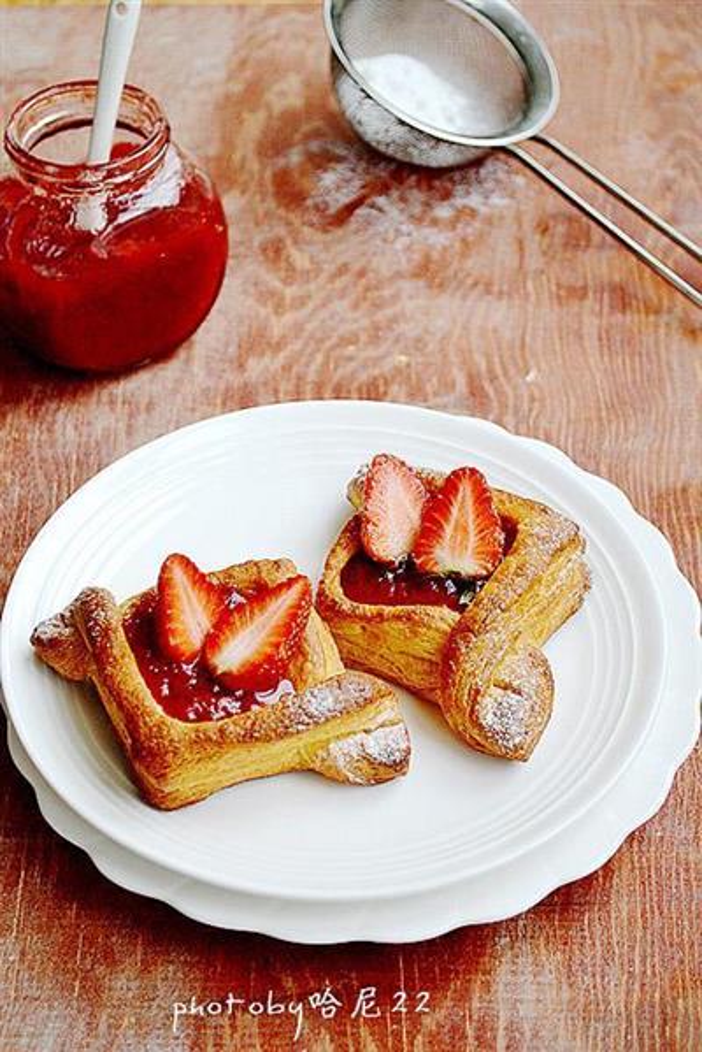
- i need the depth for the strawberry slice at pixel (x=260, y=636)
- 70.2cm.
- I'd like to know the width of the strawberry slice at pixel (x=260, y=636).
- 2.6cm.
- How long is the strawberry slice at pixel (x=260, y=636)?
- 4.2cm.
- Roughly how long would you say the golden brown pastry crust at pixel (x=239, y=742) is?
- 12.0cm.
- Estimate the golden brown pastry crust at pixel (x=239, y=742)'s real width, not how big it looks in the image.
- 7.4cm.
- Estimate depth: the golden brown pastry crust at pixel (x=239, y=742).
- 68.0cm.
